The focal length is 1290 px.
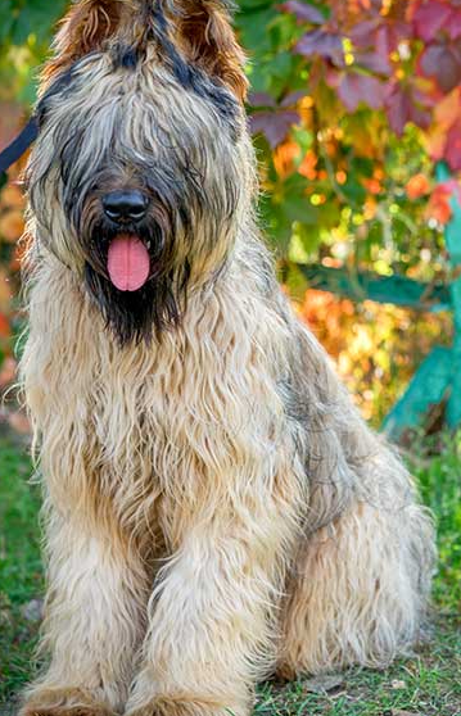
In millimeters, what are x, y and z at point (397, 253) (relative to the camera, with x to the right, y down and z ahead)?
(845, -530, 6548)

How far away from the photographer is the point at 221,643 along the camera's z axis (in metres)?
3.58

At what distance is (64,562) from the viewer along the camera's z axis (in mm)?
3714

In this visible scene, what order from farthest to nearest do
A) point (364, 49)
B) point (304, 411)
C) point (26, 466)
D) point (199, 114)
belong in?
point (26, 466), point (364, 49), point (304, 411), point (199, 114)

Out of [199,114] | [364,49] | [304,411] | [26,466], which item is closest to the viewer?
[199,114]

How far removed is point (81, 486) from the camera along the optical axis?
3.59 m

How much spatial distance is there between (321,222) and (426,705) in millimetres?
2789

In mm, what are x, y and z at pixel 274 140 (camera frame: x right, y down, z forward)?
(173, -860, 5104)

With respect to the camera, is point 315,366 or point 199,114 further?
point 315,366

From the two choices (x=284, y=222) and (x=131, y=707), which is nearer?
(x=131, y=707)

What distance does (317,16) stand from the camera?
4.97 meters

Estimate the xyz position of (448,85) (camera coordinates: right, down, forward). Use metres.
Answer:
(0.87, -1.09, 5.16)

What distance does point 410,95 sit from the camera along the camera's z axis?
17.5 ft

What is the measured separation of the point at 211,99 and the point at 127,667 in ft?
5.36

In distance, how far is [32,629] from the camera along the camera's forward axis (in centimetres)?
455

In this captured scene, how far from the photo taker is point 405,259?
6.55 m

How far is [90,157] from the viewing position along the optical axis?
312cm

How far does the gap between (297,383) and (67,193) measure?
102cm

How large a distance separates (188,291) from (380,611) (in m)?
1.33

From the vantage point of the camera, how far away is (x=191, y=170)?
10.4ft

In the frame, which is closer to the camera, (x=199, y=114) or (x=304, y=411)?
(x=199, y=114)

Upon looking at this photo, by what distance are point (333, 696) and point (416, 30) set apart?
2710 mm

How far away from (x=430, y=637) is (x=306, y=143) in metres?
2.44
